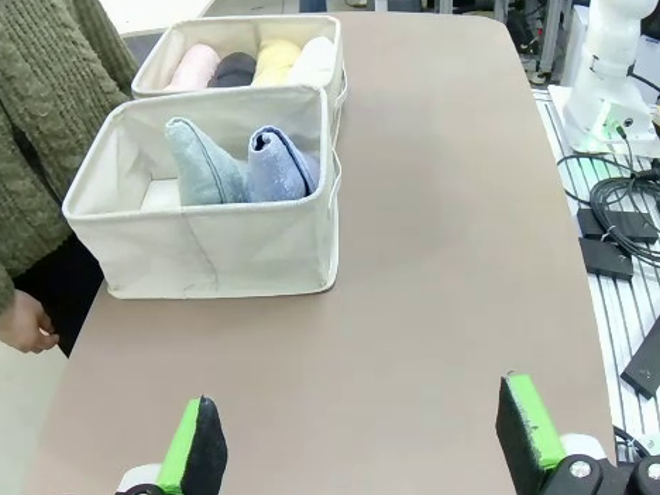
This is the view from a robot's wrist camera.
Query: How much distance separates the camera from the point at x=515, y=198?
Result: 66.2 centimeters
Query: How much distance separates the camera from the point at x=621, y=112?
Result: 91.0 centimeters
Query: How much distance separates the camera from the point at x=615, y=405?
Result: 60.3 centimeters
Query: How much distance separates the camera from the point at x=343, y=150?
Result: 74.1 centimeters
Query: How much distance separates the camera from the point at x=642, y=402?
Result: 59.6 centimeters
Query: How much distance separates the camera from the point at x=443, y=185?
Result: 68.3 centimeters
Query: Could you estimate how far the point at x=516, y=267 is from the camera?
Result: 58.7 centimeters
